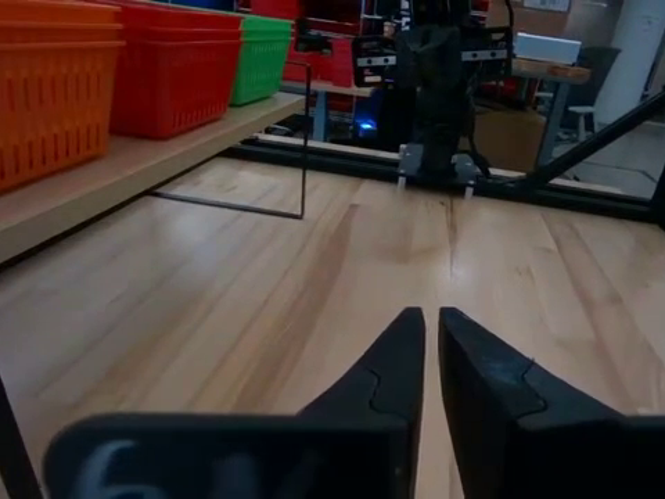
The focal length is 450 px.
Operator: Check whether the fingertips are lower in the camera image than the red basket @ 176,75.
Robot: yes
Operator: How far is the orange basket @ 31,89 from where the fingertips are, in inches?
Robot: 7.5in
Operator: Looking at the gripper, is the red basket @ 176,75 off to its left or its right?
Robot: left
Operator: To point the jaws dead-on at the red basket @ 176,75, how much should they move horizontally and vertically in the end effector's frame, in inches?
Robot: left 5.6in; up 2.5in
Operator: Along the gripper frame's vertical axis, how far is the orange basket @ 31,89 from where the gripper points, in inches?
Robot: up 2.2in
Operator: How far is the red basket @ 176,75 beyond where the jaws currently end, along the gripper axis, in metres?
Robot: 0.190m
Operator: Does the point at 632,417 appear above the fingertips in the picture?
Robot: no
